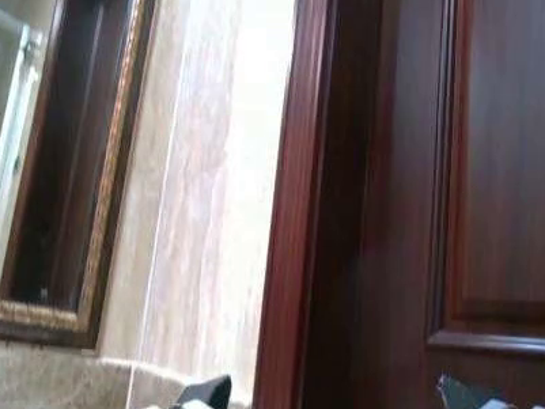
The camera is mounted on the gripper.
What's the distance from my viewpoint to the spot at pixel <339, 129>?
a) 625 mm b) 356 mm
a

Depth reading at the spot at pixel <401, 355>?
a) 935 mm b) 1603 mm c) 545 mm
c

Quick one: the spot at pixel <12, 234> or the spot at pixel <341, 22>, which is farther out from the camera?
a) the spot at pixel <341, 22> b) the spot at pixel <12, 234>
b

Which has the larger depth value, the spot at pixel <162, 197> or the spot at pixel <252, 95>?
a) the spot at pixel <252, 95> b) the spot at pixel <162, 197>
b

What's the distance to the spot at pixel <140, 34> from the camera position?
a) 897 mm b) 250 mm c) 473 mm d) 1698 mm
a

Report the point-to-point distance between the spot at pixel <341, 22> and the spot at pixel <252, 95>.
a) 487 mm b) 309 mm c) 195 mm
c

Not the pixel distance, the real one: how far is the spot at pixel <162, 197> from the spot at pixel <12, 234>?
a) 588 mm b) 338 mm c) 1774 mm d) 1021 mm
d

